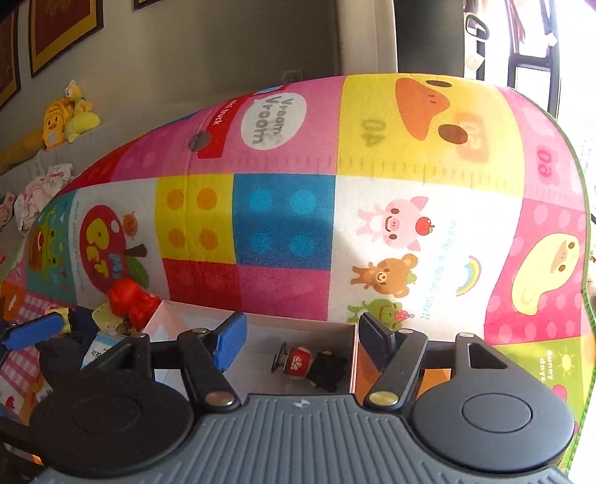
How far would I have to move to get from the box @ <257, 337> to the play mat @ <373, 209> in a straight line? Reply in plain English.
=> Around 164 mm.
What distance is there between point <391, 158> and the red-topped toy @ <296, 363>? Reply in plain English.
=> Around 212 mm.
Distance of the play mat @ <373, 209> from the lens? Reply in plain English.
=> It's roughly 253 mm from the lens.
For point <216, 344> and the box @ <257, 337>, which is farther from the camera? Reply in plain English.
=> That would be the box @ <257, 337>.
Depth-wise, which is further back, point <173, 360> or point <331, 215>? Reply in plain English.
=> I'd go with point <331, 215>.
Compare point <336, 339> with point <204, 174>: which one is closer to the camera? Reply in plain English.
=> It looks like point <336, 339> is nearer.
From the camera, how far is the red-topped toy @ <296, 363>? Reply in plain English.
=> Maybe 246 mm.
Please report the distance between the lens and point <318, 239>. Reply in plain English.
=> 272 mm.
